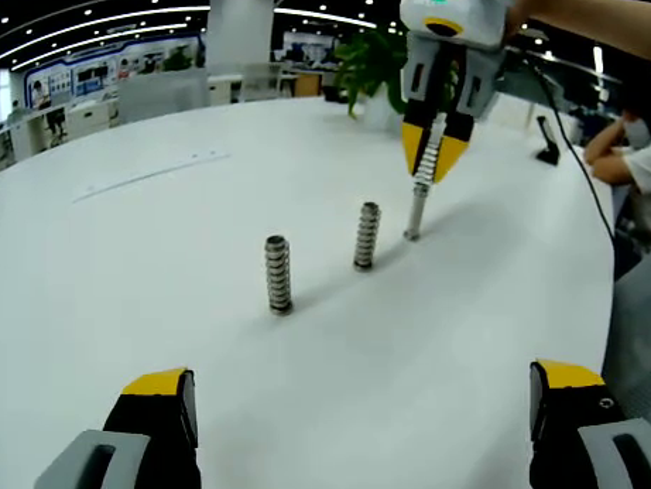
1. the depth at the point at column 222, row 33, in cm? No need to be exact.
401 cm
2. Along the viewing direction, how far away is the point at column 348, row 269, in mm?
253 mm
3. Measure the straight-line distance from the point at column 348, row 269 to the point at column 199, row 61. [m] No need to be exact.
6.49 m
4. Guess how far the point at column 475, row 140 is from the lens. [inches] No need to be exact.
29 in
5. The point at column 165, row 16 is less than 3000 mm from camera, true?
no
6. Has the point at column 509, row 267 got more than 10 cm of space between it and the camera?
yes
